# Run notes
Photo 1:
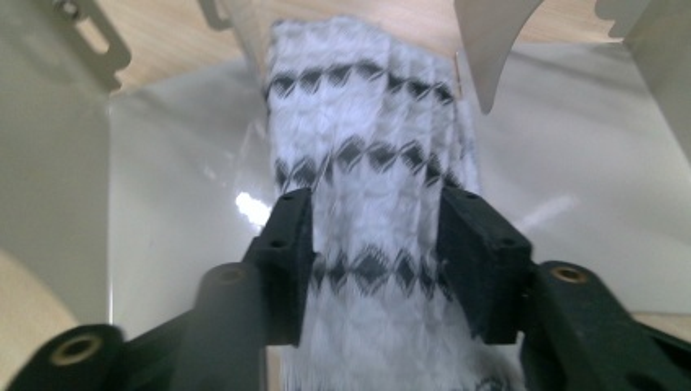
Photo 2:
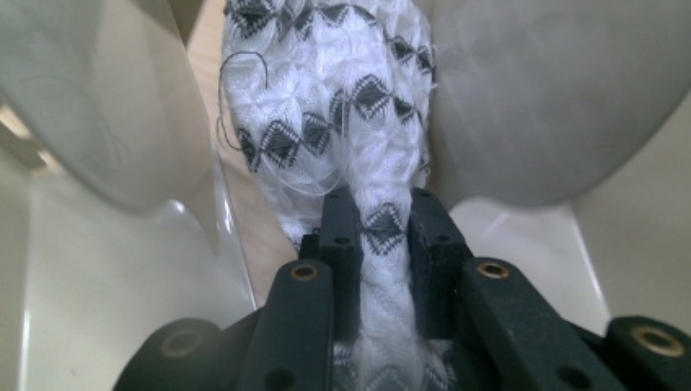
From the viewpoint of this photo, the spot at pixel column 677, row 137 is 13.3 centimeters away.
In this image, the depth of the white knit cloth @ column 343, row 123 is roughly 10.5 centimeters.
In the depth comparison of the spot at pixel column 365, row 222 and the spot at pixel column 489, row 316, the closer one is the spot at pixel column 489, row 316.
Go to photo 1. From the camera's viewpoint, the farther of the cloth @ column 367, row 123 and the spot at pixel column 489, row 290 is the cloth @ column 367, row 123.
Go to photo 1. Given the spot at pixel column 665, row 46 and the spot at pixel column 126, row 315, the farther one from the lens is the spot at pixel column 665, row 46.
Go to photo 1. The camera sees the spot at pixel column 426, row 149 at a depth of 12.4 centimeters.
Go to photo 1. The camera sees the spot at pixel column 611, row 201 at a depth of 13.7 centimeters.
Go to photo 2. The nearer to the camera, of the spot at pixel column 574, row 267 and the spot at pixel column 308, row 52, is the spot at pixel column 308, row 52.
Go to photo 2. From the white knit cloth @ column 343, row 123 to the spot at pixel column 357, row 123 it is 0.5 centimeters.
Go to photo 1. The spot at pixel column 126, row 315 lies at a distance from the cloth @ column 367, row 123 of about 11.2 centimeters.
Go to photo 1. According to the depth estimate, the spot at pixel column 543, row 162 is 14.8 centimeters from the camera.
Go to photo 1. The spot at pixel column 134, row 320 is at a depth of 12.7 centimeters.
